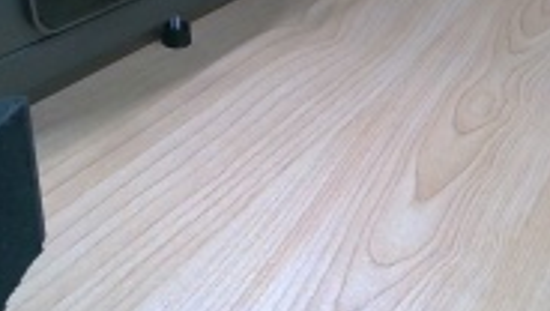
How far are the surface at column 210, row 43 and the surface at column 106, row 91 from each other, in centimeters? roughly 7.7 centimeters
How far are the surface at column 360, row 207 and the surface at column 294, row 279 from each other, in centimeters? roughly 5.0 centimeters
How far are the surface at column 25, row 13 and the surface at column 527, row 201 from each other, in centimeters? roughly 24.0 centimeters
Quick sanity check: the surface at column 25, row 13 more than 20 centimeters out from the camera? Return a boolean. true
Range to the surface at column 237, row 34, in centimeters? roughly 39.9 centimeters
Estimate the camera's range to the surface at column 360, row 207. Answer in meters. roughly 0.282 meters
